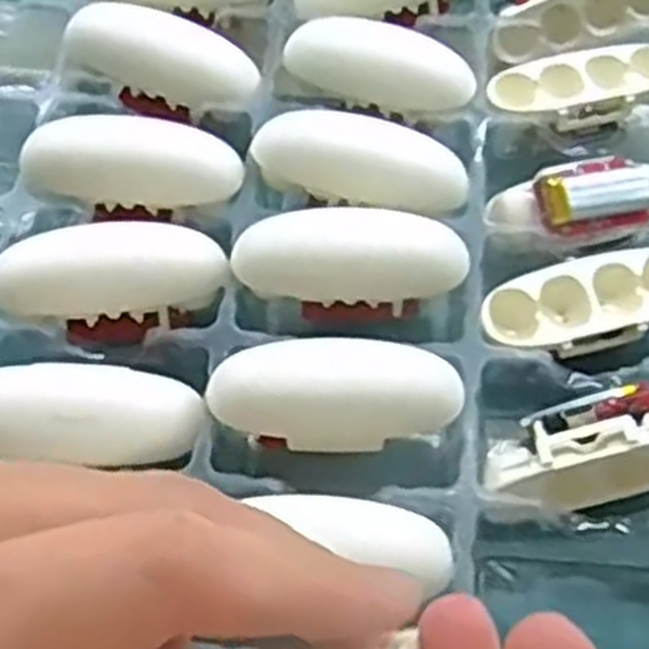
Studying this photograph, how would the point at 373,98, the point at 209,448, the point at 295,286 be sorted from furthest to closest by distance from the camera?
the point at 373,98 > the point at 295,286 > the point at 209,448

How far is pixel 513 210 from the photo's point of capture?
1.020 feet

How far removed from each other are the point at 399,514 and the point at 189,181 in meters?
0.126

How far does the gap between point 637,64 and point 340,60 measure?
0.331 feet

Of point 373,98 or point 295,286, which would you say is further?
point 373,98

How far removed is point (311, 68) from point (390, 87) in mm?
30

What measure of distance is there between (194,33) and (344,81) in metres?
0.052

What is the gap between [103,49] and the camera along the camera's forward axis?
0.340 metres

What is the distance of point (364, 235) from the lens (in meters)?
0.292

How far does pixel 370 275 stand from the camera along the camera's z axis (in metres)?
0.293

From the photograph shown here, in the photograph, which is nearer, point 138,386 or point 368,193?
point 138,386

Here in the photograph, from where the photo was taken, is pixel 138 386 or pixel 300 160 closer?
pixel 138 386

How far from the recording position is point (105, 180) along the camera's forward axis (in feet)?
1.040

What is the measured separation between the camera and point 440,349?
281 mm

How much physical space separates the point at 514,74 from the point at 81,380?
175mm

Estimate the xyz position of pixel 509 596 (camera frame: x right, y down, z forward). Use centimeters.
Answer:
(5.1, 7.5, 27.3)

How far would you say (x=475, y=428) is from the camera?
0.892 feet

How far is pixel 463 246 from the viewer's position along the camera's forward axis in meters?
0.295

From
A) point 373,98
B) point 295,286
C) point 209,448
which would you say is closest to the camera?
point 209,448

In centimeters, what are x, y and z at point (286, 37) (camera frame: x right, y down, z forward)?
(-1.3, -9.9, 34.7)

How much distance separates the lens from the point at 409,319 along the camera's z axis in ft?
1.005

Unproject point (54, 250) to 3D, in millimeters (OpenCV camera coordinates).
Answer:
(-77, -21, 291)

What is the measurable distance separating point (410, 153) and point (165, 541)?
20.1cm
